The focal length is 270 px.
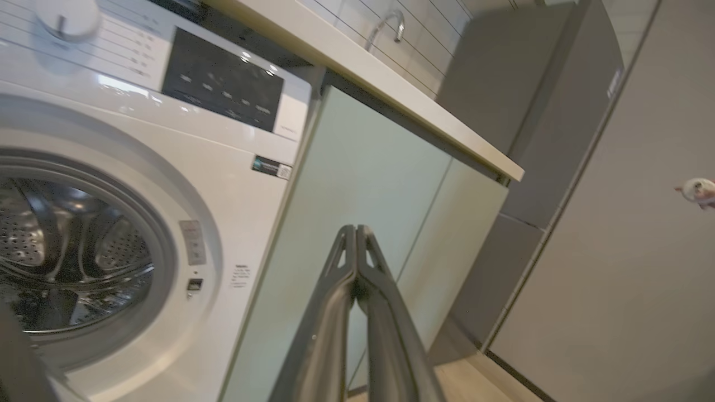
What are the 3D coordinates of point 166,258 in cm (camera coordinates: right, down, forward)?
(-28.3, 9.4, 40.1)

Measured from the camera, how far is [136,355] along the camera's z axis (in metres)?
0.419

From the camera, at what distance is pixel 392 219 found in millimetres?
651

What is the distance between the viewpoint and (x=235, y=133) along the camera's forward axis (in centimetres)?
38.6

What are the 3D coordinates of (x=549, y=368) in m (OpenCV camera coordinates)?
(1.036, 0.933, 1.418)

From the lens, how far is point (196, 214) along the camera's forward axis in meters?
0.396

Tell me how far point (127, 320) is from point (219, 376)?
21.0 centimetres

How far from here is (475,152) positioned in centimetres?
79.6

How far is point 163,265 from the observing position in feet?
1.321

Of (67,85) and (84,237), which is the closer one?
(67,85)

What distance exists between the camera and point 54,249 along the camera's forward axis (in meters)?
0.319

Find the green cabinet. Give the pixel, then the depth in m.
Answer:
(363, 185), 0.555 m

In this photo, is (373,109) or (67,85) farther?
(373,109)

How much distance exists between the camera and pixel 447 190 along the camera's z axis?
0.759 meters

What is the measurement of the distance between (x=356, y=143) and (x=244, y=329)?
412 millimetres

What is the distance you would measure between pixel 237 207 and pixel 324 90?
239mm

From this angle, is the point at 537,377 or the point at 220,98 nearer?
the point at 220,98

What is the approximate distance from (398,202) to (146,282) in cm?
48.9
